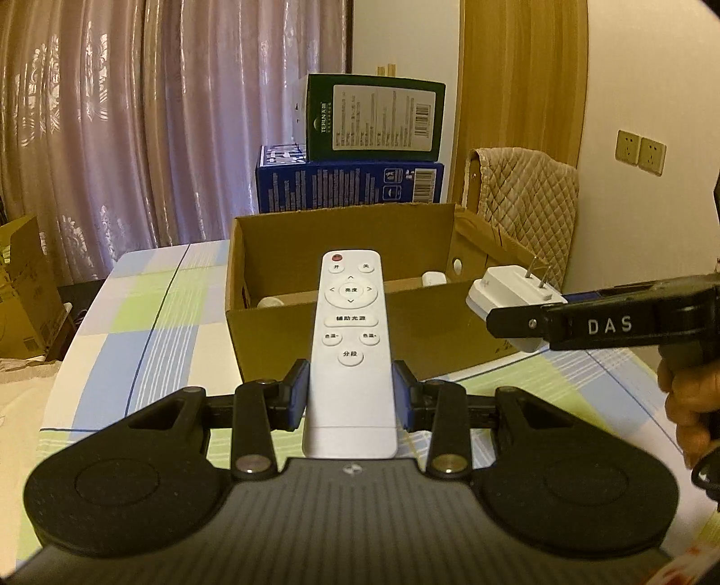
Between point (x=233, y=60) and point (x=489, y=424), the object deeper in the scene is point (x=233, y=60).
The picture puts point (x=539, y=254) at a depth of 86 centimetres.
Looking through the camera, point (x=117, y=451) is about 5 centimetres away.
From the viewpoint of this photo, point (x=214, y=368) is 37 centimetres away.
